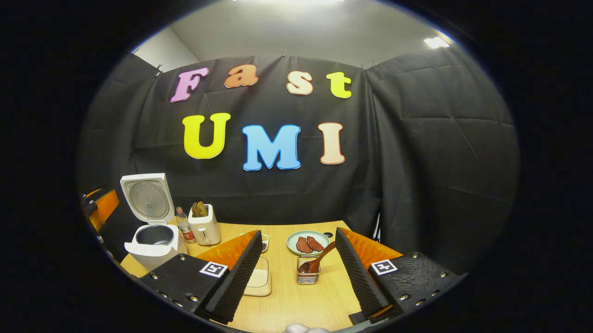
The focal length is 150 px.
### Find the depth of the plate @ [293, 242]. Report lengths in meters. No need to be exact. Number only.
0.62

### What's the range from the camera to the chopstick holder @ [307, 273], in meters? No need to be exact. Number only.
0.36

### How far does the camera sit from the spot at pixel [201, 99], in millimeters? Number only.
703

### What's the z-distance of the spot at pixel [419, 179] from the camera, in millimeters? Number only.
610

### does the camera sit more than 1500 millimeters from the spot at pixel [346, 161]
No

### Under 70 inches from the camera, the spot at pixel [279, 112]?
Yes

